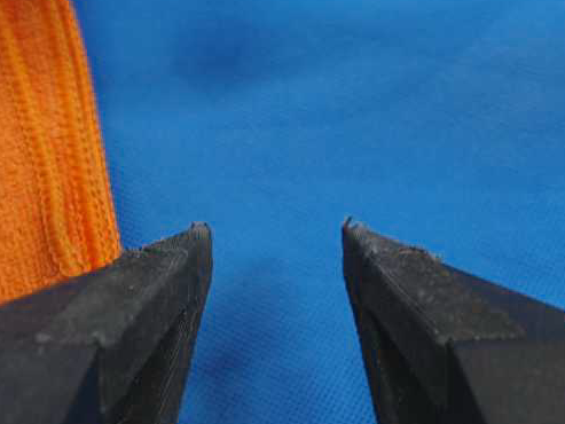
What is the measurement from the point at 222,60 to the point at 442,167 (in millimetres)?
66

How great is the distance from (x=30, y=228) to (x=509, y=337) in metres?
0.121

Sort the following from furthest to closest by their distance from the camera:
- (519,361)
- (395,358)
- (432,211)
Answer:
(432,211)
(395,358)
(519,361)

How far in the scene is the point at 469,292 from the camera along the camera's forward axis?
0.098 m

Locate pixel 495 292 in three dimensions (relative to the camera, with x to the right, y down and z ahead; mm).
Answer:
(29, 11, 99)

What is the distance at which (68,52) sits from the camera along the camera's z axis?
186 millimetres

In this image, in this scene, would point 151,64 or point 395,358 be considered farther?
point 151,64

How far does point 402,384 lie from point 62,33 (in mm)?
129

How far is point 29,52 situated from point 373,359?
0.388 ft

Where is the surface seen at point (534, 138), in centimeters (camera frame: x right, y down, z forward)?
(6.6, -1.9, 19.5)

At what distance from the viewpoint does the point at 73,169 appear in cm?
17.4

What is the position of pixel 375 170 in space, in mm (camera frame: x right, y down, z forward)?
(24, -11, 192)

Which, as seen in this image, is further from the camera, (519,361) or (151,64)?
(151,64)

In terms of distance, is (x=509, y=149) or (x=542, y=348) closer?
(x=542, y=348)

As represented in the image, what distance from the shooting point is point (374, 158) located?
0.632 feet

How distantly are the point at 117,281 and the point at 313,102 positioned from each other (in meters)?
0.105

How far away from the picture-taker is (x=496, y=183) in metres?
0.191

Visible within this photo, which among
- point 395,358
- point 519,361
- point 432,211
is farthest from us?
point 432,211

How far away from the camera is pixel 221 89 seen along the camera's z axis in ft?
0.651

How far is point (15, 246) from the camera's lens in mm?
166

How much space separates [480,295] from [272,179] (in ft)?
0.326

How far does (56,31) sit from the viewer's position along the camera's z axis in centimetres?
18.7

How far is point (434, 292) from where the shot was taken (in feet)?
0.325
